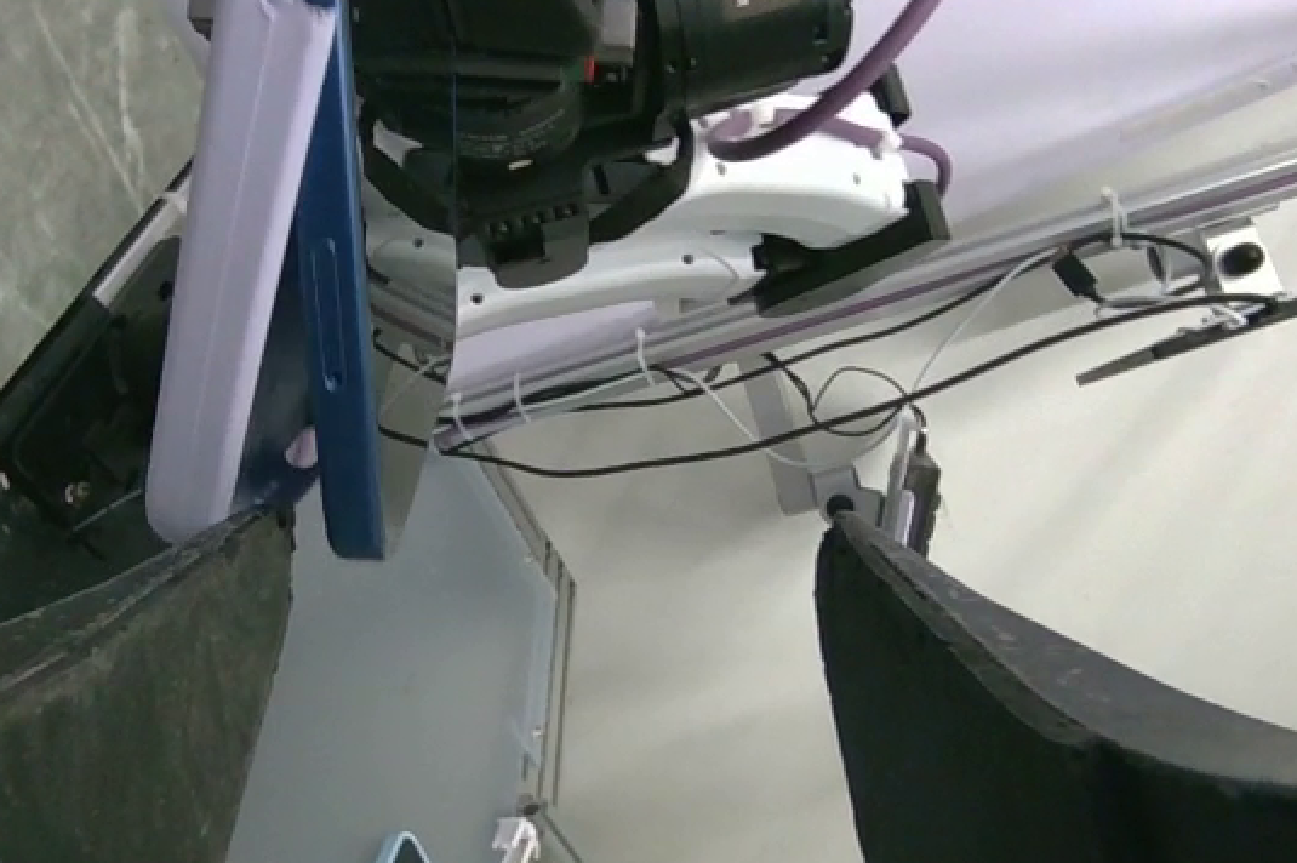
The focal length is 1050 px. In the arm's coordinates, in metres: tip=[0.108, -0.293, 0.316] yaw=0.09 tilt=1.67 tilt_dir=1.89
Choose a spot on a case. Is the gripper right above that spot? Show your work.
Case: at (258, 178)
Going straight down, the gripper lands: left of the picture
Error right in the picture ≈ -0.063 m (as if seen from straight overhead; perspective puts the point's pixel right of the landing spot)
Error up in the picture ≈ -0.008 m
Picture right, in the arm's axes = (cos(yaw), sin(yaw)) = (cos(0.09), sin(0.09)) = (0.996, 0.090)
Picture up, in the arm's axes = (-sin(yaw), cos(yaw)) = (-0.090, 0.996)
Move = error right × picture right + error up × picture up = -0.063 × (0.996, 0.090) + (-0.008) × (-0.090, 0.996) = (-0.062, -0.014) m
New position = tip + move = (0.108, -0.293) + (-0.062, -0.014) = (0.046, -0.307) m
Length of the move = √((-0.062)² + (-0.014)²) = 0.064 m
Lined up (within 0.02 m)? 0.064 ≥ 0.02, so no
